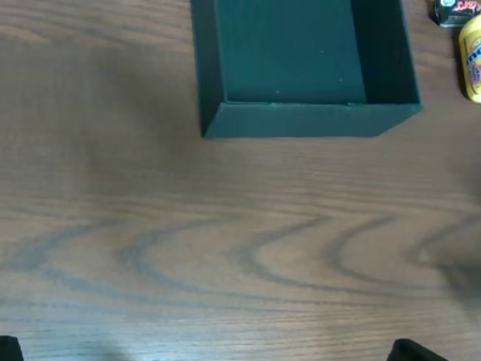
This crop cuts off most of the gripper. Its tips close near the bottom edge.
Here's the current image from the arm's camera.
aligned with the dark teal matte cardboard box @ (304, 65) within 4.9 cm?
no
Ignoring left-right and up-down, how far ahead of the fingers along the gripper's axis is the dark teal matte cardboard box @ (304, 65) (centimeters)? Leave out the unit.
40
